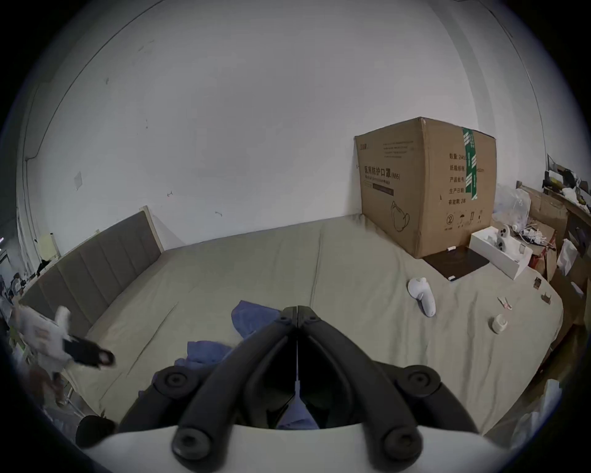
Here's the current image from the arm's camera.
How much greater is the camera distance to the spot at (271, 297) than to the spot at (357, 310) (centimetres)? 10.7
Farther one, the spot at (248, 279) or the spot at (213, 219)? spot at (213, 219)
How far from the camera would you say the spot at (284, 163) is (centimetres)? 96.2
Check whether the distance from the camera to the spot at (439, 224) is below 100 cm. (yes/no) Yes.
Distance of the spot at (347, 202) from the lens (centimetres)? 107.2
